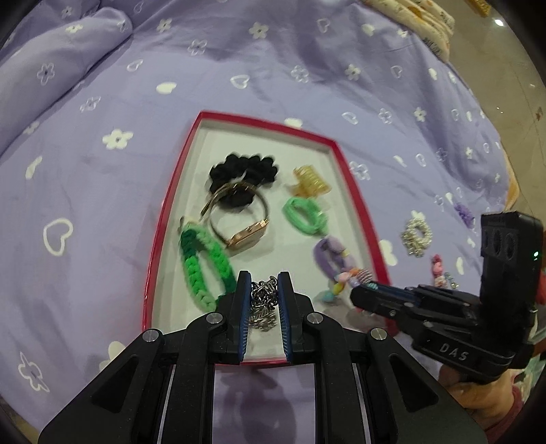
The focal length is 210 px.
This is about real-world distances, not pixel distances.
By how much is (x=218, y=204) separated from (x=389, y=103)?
53.0 cm

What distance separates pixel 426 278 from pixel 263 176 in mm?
270

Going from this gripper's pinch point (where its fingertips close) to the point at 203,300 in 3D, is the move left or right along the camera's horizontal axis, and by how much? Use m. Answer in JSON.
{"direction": "left", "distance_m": 0.045}

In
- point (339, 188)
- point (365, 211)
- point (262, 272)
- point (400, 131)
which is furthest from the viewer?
point (400, 131)

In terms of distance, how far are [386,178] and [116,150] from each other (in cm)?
42.8

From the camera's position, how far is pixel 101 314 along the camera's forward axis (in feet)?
0.374

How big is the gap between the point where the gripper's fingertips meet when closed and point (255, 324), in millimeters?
47

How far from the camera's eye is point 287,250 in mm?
202

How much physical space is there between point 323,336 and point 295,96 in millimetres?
424

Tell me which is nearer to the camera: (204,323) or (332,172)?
(204,323)

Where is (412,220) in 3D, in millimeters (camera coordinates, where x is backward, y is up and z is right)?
(-281, 7, 244)

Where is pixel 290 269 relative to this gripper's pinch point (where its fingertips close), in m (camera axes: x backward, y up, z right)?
(-0.061, -0.007, 0.026)

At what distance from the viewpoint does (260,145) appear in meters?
0.281

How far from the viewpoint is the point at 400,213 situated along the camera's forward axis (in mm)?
291

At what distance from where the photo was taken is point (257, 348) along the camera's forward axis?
5.63 inches

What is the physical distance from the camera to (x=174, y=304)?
144 mm

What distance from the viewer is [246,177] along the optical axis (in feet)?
0.736

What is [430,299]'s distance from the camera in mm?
124

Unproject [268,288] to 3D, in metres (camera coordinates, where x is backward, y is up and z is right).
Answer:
(-0.125, -0.039, 0.003)

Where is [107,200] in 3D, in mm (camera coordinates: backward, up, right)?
(-169, 24, -158)

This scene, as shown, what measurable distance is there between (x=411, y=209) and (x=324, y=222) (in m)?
0.219

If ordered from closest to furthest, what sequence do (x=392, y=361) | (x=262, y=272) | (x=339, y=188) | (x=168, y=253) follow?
(x=392, y=361) < (x=168, y=253) < (x=262, y=272) < (x=339, y=188)

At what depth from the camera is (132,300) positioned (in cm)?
13.2

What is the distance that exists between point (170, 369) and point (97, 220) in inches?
6.54

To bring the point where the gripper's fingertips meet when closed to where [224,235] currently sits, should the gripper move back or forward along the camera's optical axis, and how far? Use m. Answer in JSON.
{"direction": "forward", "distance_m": 0.061}

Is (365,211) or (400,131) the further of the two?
(400,131)
